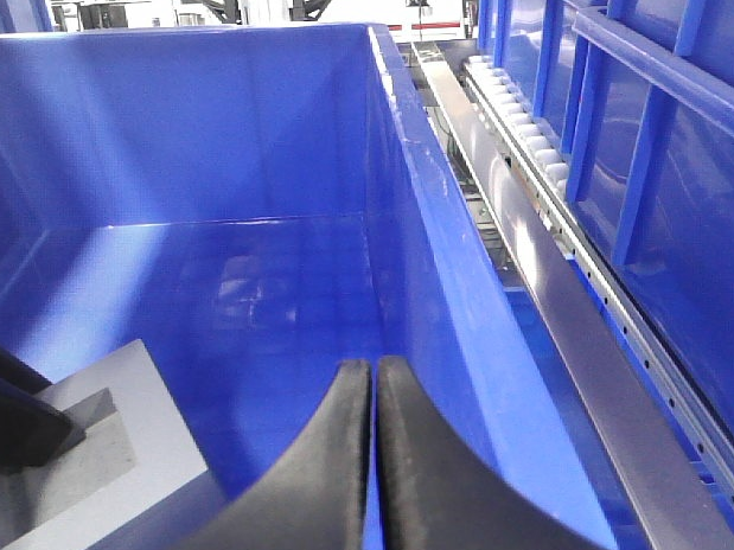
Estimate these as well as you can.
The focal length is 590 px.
sensor-to-spot at pixel [560, 306] distance - 40.1 cm
larger camera distance the spot at pixel [546, 323] or the spot at pixel [33, 243] - the spot at pixel [33, 243]
estimated 3D distance, the spot at pixel [479, 267] to the spot at pixel [293, 294] - 27.8 cm
straight-line distance the spot at pixel [209, 301] to the spot at pixel [33, 243] - 19.3 cm
the spot at pixel [209, 301] depth (from camera) - 45.1 cm
the spot at pixel [479, 267] depth value - 19.5 cm
Euclidean the spot at pixel [683, 395]–the spot at pixel [560, 306] - 9.3 cm
camera-to-spot at pixel [293, 294] distance - 45.6 cm
